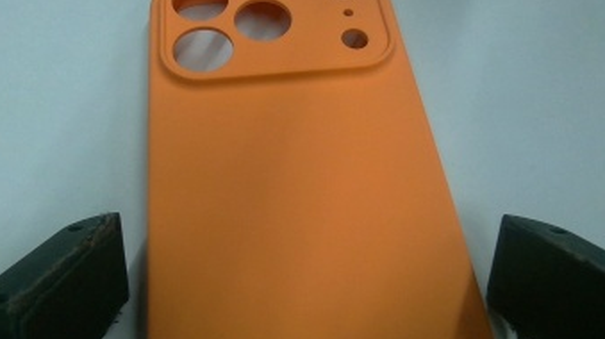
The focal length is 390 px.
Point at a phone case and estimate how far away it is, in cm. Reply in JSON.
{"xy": [306, 231], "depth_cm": 9.1}
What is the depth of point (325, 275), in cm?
8.7
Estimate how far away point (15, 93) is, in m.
0.120
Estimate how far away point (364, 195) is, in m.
0.094
